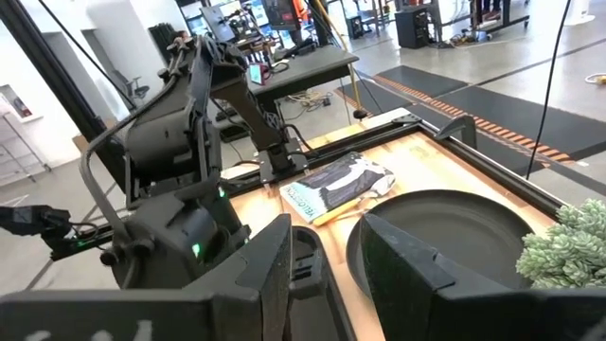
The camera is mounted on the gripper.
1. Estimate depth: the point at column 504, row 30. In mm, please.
4215 mm
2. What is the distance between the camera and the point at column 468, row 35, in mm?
4208 mm
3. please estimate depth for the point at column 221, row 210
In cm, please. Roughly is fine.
30 cm
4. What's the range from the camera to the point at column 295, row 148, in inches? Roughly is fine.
34 in
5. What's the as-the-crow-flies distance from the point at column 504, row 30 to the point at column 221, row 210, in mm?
5279 mm
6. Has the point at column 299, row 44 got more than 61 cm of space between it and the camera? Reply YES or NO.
YES
